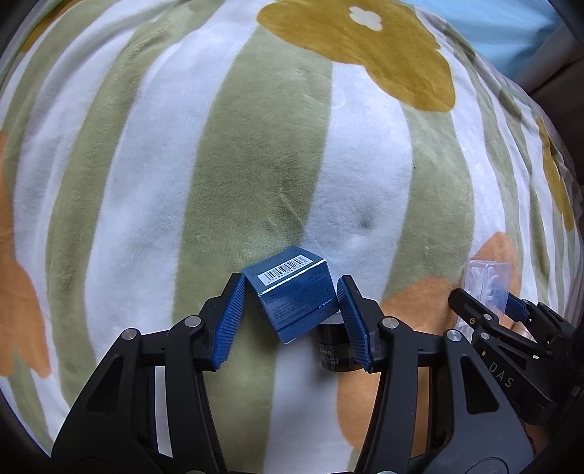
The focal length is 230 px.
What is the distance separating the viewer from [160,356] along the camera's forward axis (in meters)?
0.06

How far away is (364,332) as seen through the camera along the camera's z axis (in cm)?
7.5

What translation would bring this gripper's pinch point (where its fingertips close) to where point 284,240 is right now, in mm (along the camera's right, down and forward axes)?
(-3, -29, 5)

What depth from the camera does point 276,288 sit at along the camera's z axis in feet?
0.35

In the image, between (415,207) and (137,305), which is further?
(415,207)

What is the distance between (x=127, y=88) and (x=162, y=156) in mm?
76

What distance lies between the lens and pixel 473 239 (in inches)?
6.25

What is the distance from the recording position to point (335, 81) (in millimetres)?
155

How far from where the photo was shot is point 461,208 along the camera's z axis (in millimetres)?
160

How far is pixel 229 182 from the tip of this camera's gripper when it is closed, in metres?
0.07

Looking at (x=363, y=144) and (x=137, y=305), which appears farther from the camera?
(x=363, y=144)

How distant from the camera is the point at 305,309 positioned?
11.1 cm

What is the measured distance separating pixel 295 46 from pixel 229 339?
22.0 cm

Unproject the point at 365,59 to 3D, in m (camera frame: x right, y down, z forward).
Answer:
(0.076, -0.170, 0.166)

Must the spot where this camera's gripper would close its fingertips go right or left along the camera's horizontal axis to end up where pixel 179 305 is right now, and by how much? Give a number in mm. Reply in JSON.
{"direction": "left", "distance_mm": 62}

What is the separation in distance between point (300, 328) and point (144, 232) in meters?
0.10

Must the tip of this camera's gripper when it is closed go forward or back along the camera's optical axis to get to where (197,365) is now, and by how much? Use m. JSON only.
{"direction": "back", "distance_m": 0.068}

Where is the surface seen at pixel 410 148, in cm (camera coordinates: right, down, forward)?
(10.0, -6.8, 16.0)

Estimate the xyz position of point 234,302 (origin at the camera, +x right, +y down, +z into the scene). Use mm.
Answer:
(-26, 34, 100)

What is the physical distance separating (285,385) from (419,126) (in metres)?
0.24

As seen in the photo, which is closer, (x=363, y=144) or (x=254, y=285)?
(x=254, y=285)

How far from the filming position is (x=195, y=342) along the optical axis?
2.72 inches

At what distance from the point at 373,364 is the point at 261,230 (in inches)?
3.72

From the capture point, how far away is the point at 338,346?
0.381 feet

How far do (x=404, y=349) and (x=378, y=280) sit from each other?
0.282 ft
